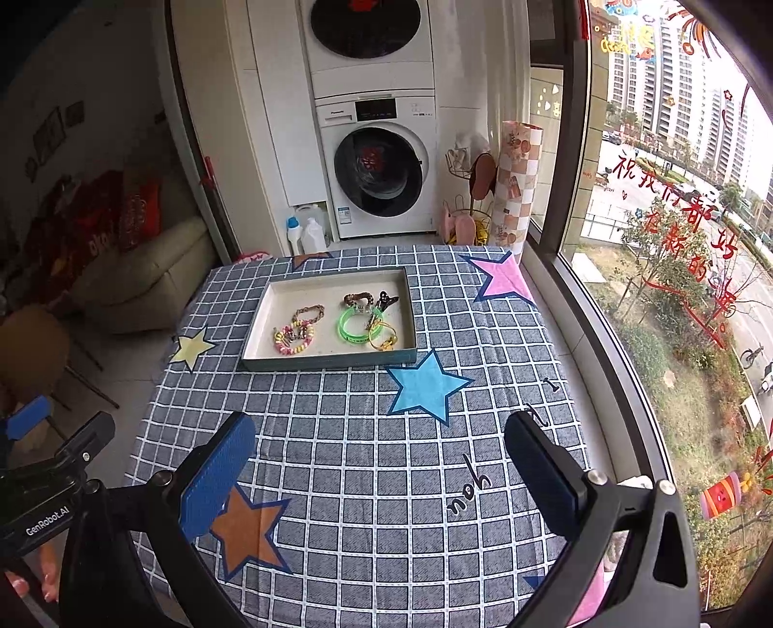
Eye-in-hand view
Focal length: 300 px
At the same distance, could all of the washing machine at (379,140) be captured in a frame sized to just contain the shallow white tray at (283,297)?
no
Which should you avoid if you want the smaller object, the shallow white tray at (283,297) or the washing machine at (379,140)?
the washing machine
